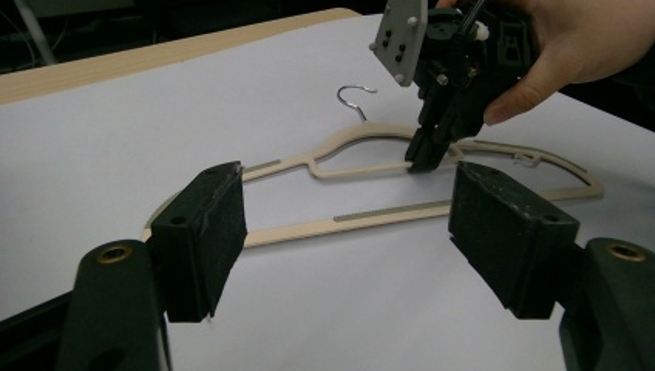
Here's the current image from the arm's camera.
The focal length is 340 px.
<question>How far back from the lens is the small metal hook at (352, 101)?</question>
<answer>Somewhere near 39.0 centimeters.</answer>
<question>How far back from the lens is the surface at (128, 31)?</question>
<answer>Somewhere near 165.7 centimeters.</answer>
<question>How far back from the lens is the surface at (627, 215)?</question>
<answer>Somewhere near 31.6 centimeters.</answer>
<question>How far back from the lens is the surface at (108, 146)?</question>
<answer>Somewhere near 29.5 centimeters.</answer>
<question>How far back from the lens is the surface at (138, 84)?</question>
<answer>Somewhere near 36.5 centimeters.</answer>
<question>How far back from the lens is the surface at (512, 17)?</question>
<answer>Somewhere near 21.5 centimeters.</answer>
